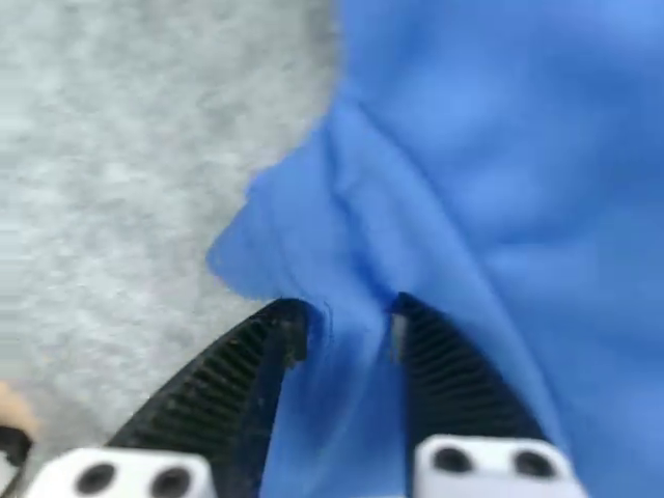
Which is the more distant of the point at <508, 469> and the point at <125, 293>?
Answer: point at <125, 293>
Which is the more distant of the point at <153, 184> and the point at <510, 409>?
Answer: point at <153, 184>
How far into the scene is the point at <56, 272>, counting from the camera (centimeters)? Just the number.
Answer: 12.6
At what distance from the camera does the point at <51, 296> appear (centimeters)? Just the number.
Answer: 13.0
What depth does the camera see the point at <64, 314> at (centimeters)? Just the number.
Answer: 13.3
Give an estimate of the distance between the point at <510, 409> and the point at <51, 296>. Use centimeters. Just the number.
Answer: 11.9
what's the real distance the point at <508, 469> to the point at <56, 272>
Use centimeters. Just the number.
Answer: 11.7
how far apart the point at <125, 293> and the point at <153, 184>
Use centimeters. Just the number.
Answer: 3.4
